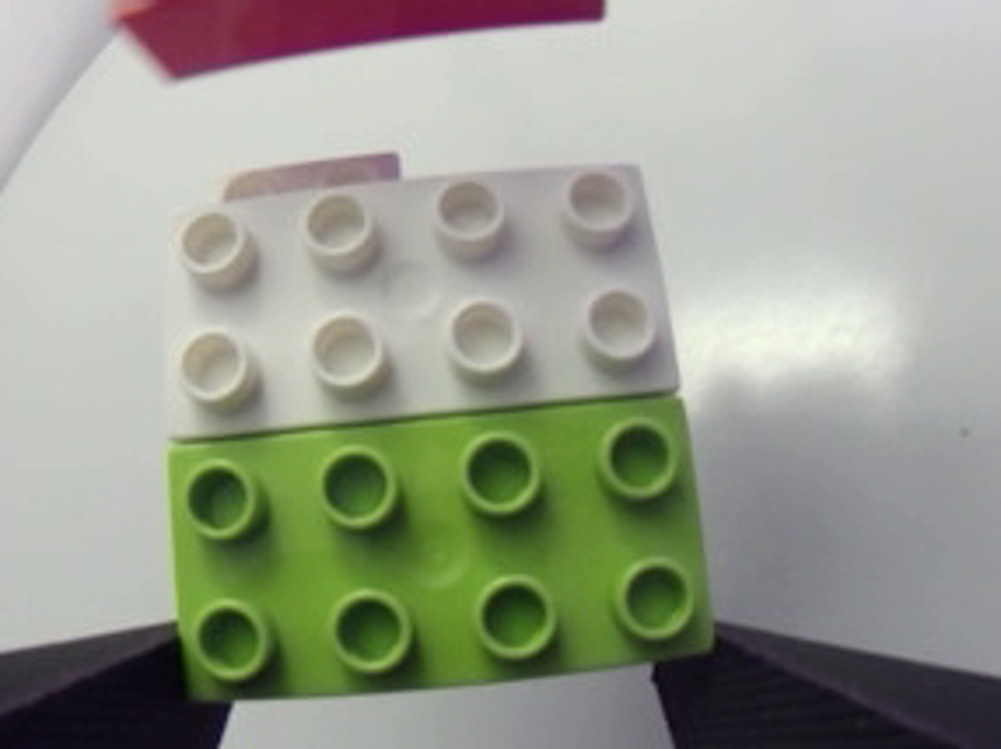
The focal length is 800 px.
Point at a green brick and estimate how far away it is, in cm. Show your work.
Position in the image: (411, 554)
Edge pixels: (177, 578), (699, 524)
Apparent size = √((699 - 177)² + (578 - 524)²) = 525 px
Real size ≈ 6.6 cm
Depth = focal length × real size / apparent size = 800 × 6.6 / 525 = 10.1 cm
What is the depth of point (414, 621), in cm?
9.5
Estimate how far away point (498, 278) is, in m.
0.103
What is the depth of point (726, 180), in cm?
26.2
